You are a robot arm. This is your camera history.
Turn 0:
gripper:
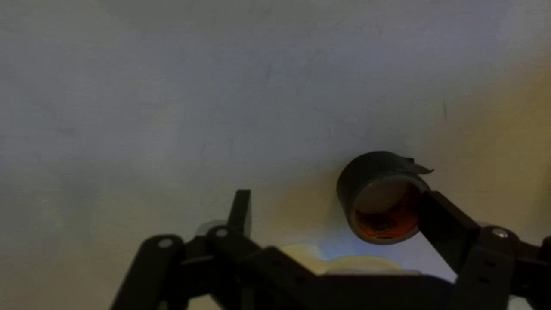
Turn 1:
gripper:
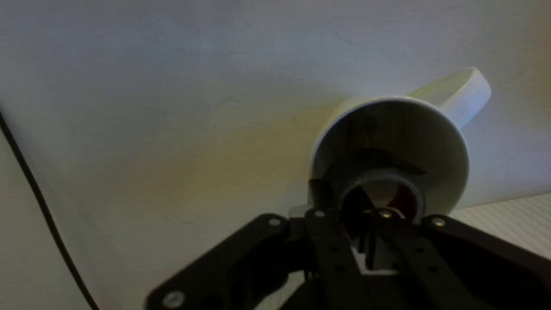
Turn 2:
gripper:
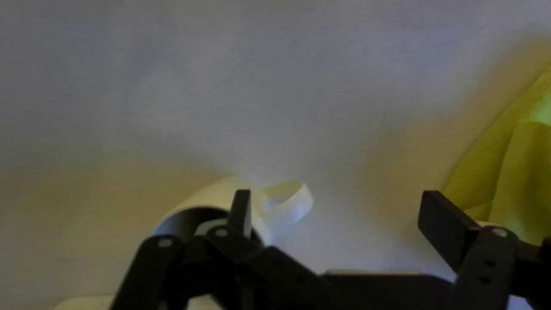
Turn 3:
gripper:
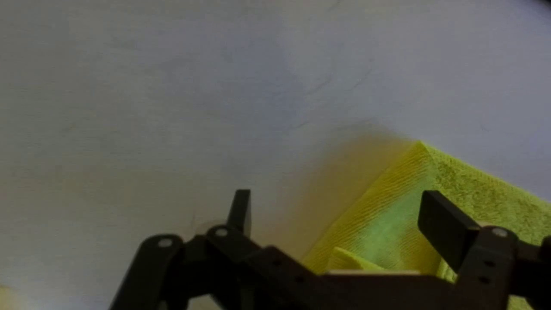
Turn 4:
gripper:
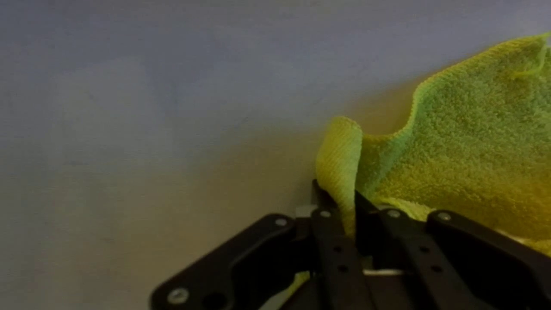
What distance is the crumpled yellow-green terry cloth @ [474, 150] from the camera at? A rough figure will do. About 17 centimetres
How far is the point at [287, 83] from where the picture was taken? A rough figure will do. About 19 centimetres
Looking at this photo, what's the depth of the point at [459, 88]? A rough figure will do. About 17 centimetres
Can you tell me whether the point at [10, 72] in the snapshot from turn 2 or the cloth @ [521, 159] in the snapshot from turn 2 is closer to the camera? The cloth @ [521, 159] in the snapshot from turn 2
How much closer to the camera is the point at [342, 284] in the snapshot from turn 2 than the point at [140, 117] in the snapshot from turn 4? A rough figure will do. 11 centimetres
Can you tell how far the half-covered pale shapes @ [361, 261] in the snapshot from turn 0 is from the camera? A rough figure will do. About 22 centimetres
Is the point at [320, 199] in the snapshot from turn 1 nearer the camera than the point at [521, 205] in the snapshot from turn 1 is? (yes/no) Yes
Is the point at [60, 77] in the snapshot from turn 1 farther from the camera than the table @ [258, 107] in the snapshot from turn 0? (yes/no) Yes
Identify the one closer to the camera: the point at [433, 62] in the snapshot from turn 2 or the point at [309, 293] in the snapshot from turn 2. The point at [309, 293] in the snapshot from turn 2
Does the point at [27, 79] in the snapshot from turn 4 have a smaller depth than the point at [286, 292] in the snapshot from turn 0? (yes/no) No
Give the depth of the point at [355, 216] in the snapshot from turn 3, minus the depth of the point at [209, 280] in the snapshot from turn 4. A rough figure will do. 11 centimetres
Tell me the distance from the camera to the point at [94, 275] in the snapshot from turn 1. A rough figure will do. About 37 centimetres
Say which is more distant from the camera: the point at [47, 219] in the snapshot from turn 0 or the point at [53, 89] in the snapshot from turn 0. The point at [47, 219] in the snapshot from turn 0
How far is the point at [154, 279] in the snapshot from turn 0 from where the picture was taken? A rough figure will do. About 9 centimetres
